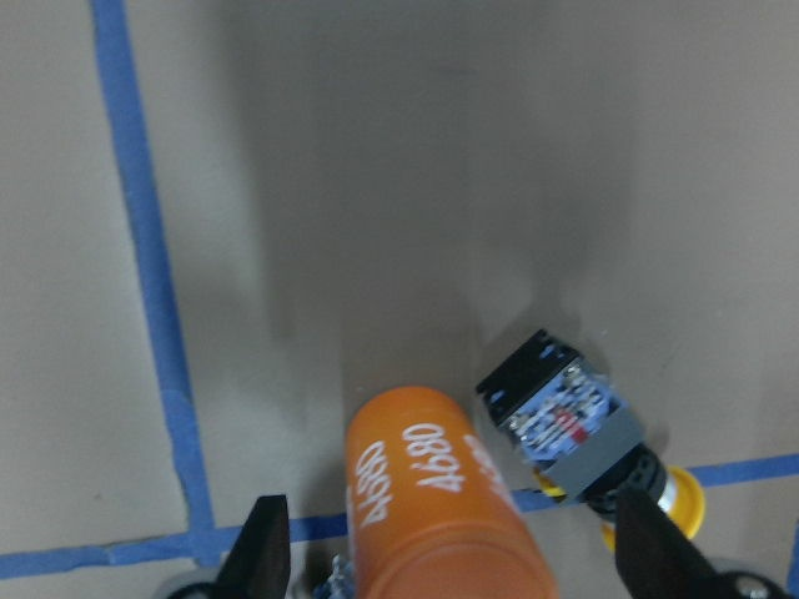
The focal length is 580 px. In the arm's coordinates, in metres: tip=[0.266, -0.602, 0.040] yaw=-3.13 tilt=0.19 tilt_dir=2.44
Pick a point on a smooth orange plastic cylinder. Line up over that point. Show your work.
Smooth orange plastic cylinder: pixel (440, 530)
Going straight down, the gripper lands at: (418, 431)
Gap right in the image ~ -0.009 m (as if seen from straight overhead; perspective puts the point's pixel right of the landing spot)
Gap up in the image ~ 0.016 m (as if seen from straight overhead; perspective puts the point's pixel below the landing spot)
Image right, in the arm's axes = (cos(yaw), sin(yaw)) = (cos(-3.13), sin(-3.13)) = (-1.000, -0.012)
Image up, in the arm's axes = (-sin(yaw), cos(yaw)) = (0.012, -1.000)
Move = gap right * image right + gap up * image up = -0.009 * (-1.000, -0.012) + 0.016 * (0.012, -1.000) = (0.009, -0.016) m
New position = tip + move = (0.266, -0.602) + (0.009, -0.016) = (0.275, -0.618) m
Length of the move = sqrt(0.009**2 + (-0.016)**2) = 0.018 m
Lined up before the move (within 0.02 m)? 0.018 < 0.02, so yes
